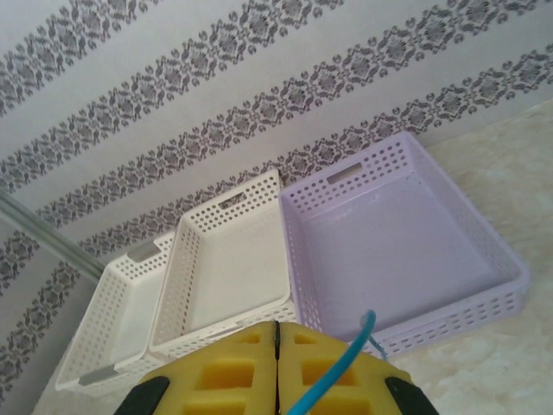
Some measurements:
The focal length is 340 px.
Operator: If this photo were rotated 180 degrees, which side would the white basket at <131, 304> be on, left or right?
Robot: Right.
Operator: Suppose you stand behind the camera facing the same way. Which shoulder, right or left, is the white basket at <131, 304> closer to?
Robot: Left.
